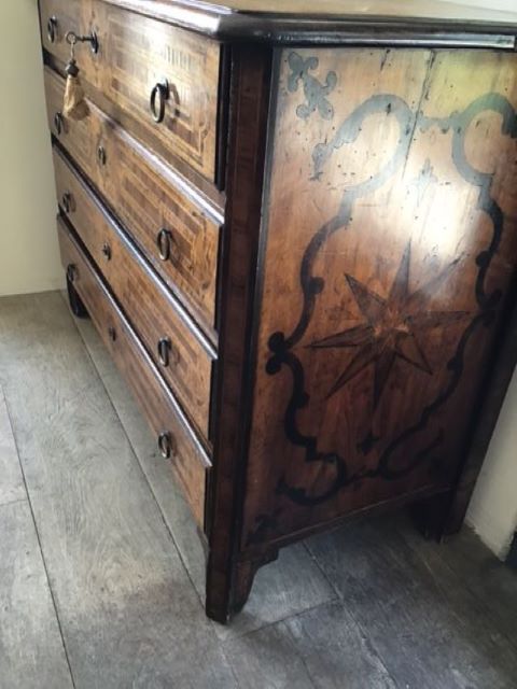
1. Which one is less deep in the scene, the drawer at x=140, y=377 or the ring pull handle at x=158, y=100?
The ring pull handle.
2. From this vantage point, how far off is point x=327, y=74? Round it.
Around 4 ft.
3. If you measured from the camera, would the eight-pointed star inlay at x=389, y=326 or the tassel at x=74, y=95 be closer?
The eight-pointed star inlay.
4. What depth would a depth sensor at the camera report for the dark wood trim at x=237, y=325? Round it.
Around 4 ft.
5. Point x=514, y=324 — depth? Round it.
Around 5 ft.
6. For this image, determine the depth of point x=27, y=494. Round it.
Around 6 ft.
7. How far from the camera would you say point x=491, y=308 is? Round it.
Around 5 ft.
